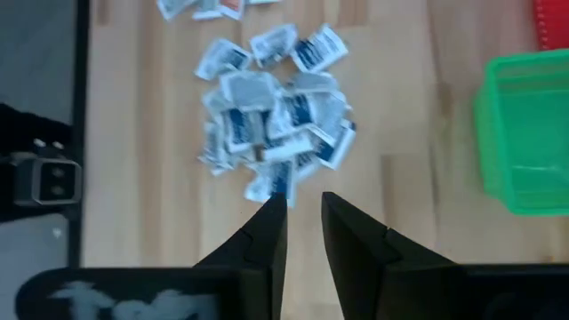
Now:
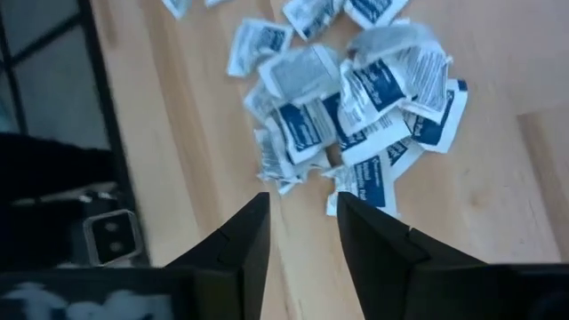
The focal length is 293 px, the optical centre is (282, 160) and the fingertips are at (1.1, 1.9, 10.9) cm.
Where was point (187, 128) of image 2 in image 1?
[150, 107]
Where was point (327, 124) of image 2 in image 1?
[259, 129]
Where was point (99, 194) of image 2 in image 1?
[53, 143]
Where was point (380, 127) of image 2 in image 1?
[294, 140]
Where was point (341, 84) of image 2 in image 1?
[274, 103]
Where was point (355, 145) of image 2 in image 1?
[274, 148]
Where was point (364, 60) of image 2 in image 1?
[293, 92]
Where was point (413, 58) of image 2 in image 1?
[325, 100]
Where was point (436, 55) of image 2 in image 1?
[339, 102]
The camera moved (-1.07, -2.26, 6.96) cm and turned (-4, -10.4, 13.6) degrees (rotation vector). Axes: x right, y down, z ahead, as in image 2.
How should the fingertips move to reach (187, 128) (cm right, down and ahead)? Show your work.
Same point in image 1: (150, 107)
Lens distortion: small
Corrected for the turn = (150, 107) rotated by (4, 10.4, -13.6) degrees = (198, 115)
Disparity in y = 115 − 128 = -13 px
Pixels from centre = 115 − 160 = -45 px
Depth = (focal length × move down − pixels from centre × move ahead) ÷ disparity = (293 × (-2.26) − (-45) × 6.96) ÷ (-13) = (-662.18 − (-313.2)) ÷ (-13) = -348.98 ÷ (-13) = 26.8 cm
Right of the camera = (x − centre x) × depth ÷ focal length = (187 − 282) × 26.8 ÷ 293 = -8.7 cm
Down from the camera = (y − centre y) × depth ÷ focal length = (128 − 160) × 26.8 ÷ 293 = -2.9 cm
From the fingertips = (right, down, depth) − fingertips = (-8.7, -2.9, 26.8) − (1.1, 1.9, 10.9) = (-9.8, -4.8, 15.9) cm
Between the fingers? no
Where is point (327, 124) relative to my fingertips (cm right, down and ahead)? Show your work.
Same point in image 1: (259, 129)
Lens distortion: small
Corrected for the turn = (259, 129) rotated by (4, 10.4, -13.6) degrees = (303, 108)
Disparity in x = 303 − 327 = -24 px
Pixels from centre = 303 − 282 = 21 px
Depth = (focal length × move right − pixels from centre × move ahead) ÷ disparity = (293 × (-1.07) − 21 × 6.96) ÷ (-24) = (-313.51 − 146.16) ÷ (-24) = -459.67 ÷ (-24) = 19.2 cm
Right of the camera = (x − centre x) × depth ÷ focal length = (327 − 282) × 19.2 ÷ 293 = 2.9 cm
Down from the camera = (y − centre y) × depth ÷ focal length = (124 − 160) × 19.2 ÷ 293 = -2.4 cm
From the fingertips = (right, down, depth) − fingertips = (2.9, -2.4, 19.2) − (1.1, 1.9, 10.9) = (1.8, -4.3, 8.3) cm
Between the fingers? no
